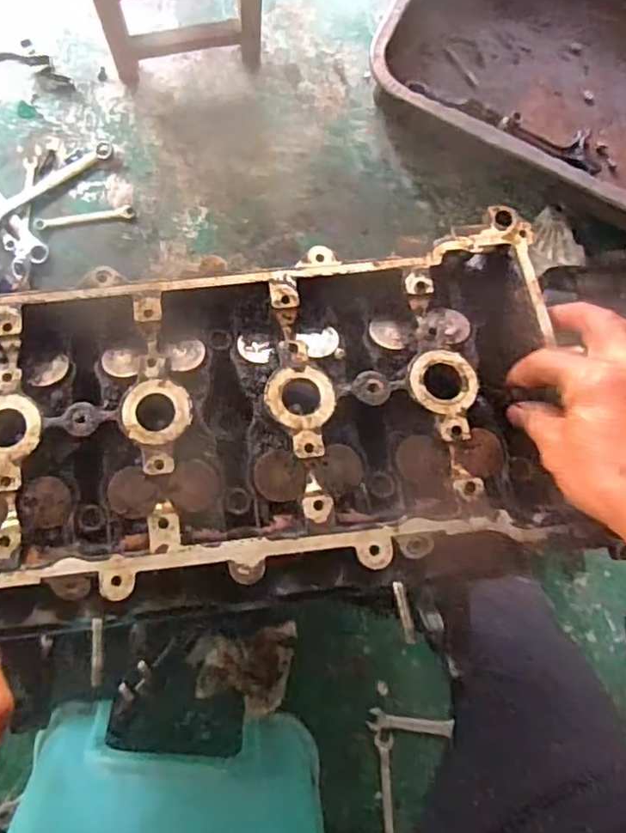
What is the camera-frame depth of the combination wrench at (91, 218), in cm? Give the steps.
Opposite edges: (34, 225), (136, 213)
Physical span across the line of sight ≈ 15.5 cm
Span in the image = √((136 − 34)² + (225 − 213)²) = 103 px
Focal length ≈ 620 px
Distance from the camera = focal length × physical span / span in the image = 620 × 15.5 / 103 = 93.3 cm
